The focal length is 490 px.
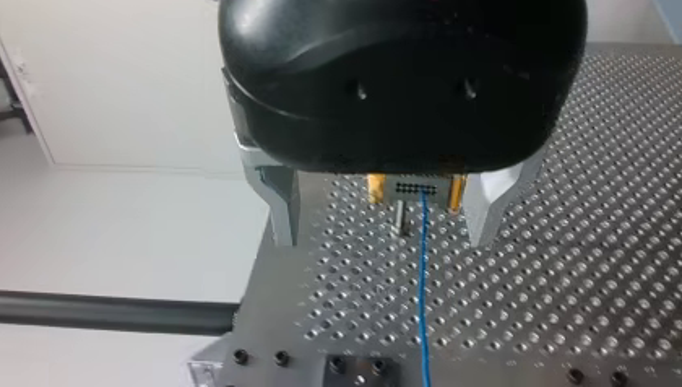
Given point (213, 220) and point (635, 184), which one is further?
point (213, 220)

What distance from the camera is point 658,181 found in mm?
540

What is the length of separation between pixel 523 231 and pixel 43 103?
1.585m

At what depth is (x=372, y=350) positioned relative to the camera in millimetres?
367

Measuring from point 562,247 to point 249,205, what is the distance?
1.211m

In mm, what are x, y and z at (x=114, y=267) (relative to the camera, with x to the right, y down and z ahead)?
(-622, 204, 1363)

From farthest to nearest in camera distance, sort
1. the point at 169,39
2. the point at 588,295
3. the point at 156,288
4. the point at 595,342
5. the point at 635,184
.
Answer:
the point at 169,39 → the point at 156,288 → the point at 635,184 → the point at 588,295 → the point at 595,342

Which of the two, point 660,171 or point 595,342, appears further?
point 660,171

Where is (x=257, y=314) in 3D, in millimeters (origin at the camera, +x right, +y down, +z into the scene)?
(-67, 97, 395)

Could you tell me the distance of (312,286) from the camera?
0.419 m

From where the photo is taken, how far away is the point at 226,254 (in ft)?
4.588

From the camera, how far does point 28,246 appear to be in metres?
1.428

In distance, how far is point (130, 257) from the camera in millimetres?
1389

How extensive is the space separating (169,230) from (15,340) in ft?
1.529

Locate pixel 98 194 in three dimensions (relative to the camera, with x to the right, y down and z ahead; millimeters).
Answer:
(-785, 3, 1611)

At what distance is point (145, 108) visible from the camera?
1543mm

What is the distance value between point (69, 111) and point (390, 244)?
4.809ft

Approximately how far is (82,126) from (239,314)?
1457 millimetres

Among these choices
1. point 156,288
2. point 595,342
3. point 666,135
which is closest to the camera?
point 595,342

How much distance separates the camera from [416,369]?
35.5cm

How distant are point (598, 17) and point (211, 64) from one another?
3.432ft

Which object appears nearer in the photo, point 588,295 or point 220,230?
point 588,295

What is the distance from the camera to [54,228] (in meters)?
1.488
